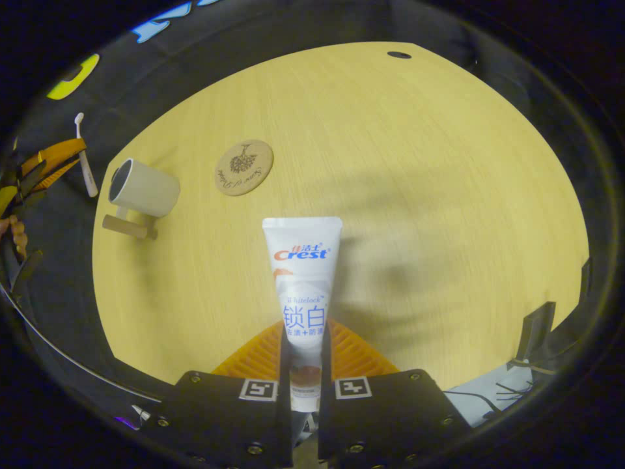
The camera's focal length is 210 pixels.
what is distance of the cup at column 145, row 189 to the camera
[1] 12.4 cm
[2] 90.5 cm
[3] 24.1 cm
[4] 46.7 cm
[3] 24.1 cm
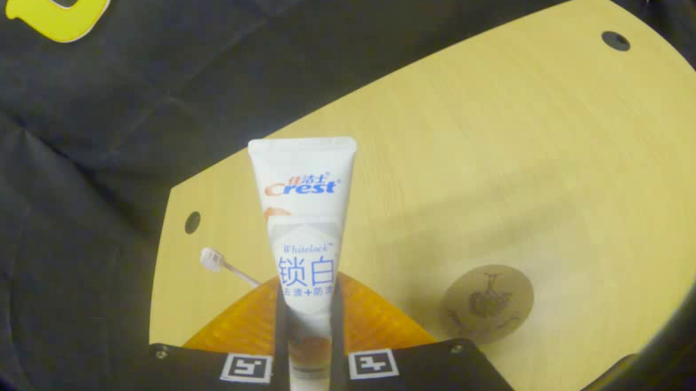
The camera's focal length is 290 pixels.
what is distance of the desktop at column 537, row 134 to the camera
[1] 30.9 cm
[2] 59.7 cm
[1] 30.9 cm
